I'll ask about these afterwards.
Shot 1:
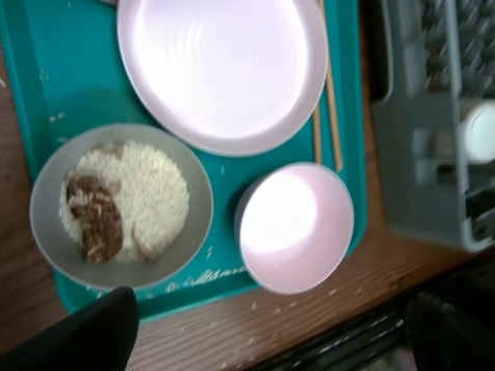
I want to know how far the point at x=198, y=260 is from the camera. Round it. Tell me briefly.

Maybe 32 cm.

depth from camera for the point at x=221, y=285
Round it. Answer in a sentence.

Its depth is about 32 cm.

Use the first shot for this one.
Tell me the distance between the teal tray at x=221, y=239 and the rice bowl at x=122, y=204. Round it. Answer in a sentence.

That's roughly 10 cm.

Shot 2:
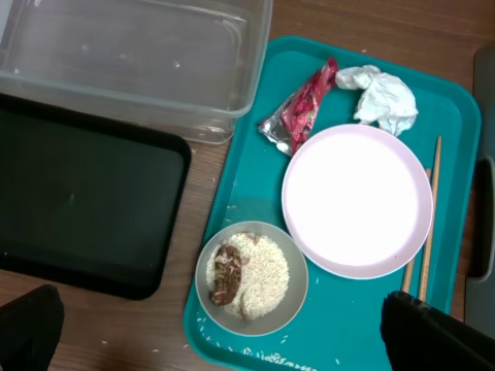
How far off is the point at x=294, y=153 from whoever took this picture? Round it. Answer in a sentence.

I'd estimate 41 cm.

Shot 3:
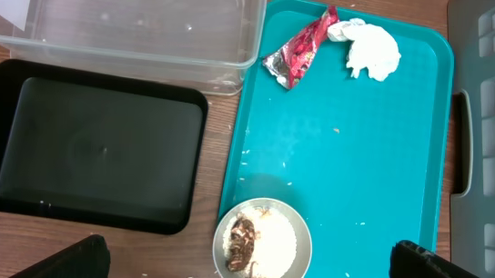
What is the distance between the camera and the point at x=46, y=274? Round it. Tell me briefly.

7 cm, roughly.

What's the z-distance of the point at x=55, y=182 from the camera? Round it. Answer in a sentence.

I'd estimate 39 cm.

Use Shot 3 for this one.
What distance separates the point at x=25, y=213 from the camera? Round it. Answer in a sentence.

The point at x=25, y=213 sits about 37 cm away.

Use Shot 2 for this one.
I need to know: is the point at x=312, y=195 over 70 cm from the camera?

Nope

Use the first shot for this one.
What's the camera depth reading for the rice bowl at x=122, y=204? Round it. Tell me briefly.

About 27 cm.

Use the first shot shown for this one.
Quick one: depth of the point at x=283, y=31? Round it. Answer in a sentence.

The depth is 32 cm.

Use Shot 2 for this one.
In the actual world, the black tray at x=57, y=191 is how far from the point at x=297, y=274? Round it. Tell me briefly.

Looks like 30 cm.

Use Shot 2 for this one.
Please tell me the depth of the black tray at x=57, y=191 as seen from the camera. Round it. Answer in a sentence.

I'd estimate 38 cm.

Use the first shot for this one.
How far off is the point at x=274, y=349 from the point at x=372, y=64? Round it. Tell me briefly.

34 cm or so.

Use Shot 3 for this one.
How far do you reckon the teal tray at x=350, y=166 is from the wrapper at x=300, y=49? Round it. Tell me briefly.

Somewhere around 18 cm.

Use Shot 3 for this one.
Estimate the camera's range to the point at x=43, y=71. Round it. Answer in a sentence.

It's about 40 cm away.

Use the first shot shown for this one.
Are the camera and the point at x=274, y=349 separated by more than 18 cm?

Yep

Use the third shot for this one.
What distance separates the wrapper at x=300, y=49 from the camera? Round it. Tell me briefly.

Around 42 cm.

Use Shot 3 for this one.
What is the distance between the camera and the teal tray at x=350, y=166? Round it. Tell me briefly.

42 cm or so.

